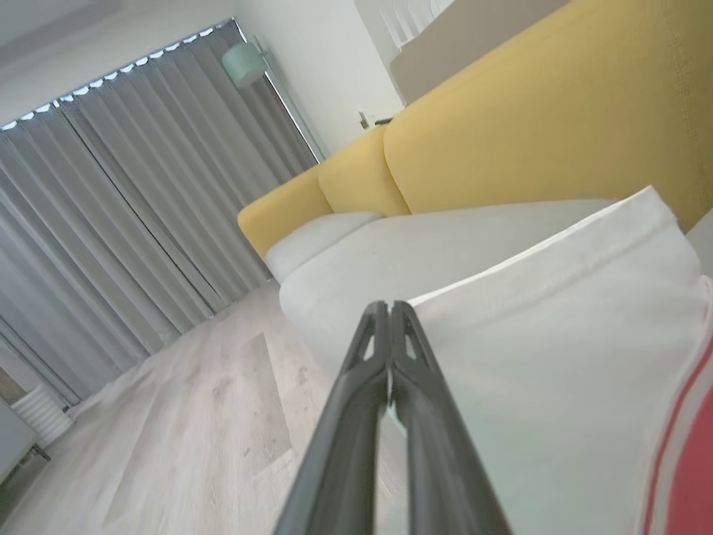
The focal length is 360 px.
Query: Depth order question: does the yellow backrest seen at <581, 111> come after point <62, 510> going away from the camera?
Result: No.
